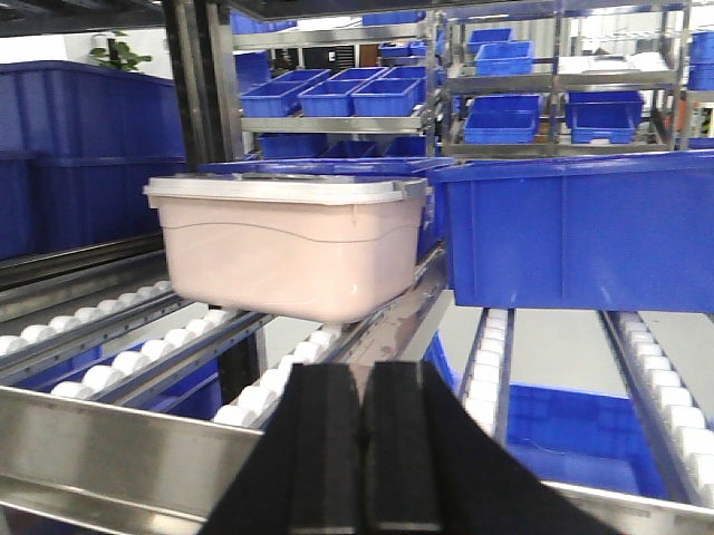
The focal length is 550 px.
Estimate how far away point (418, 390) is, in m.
0.106
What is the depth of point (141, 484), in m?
0.371
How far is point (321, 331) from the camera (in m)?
0.577
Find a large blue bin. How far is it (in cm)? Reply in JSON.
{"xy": [580, 229], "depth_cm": 63.3}
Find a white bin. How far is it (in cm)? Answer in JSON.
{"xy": [285, 246], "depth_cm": 58.5}
